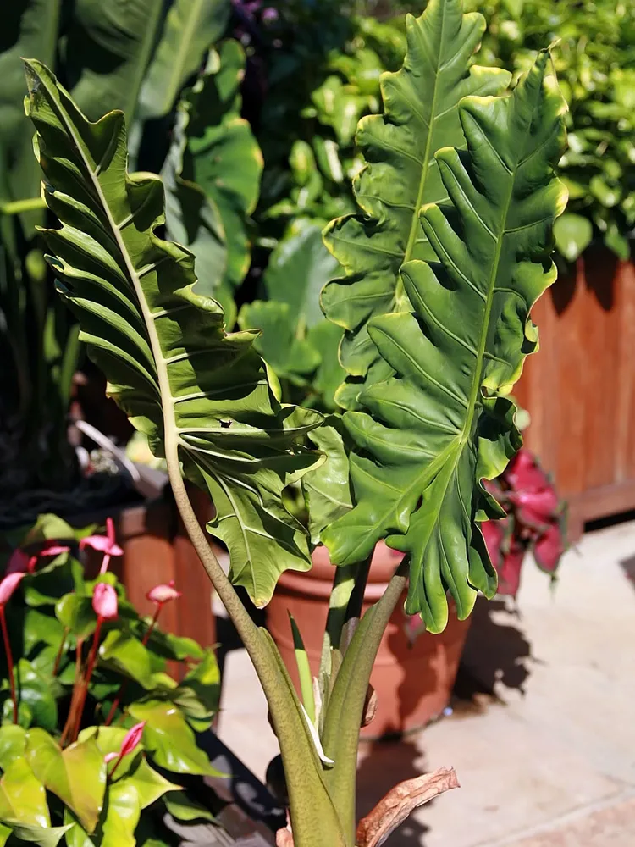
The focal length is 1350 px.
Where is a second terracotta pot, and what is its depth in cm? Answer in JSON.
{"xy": [395, 660], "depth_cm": 210.5}
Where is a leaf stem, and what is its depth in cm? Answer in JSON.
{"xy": [87, 677], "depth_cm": 164.6}
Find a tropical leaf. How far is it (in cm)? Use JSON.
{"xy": [458, 354], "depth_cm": 134.5}
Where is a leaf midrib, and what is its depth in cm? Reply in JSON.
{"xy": [140, 296], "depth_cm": 130.8}
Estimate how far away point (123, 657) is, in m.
1.71
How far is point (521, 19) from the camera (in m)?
2.68
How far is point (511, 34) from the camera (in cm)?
264.9
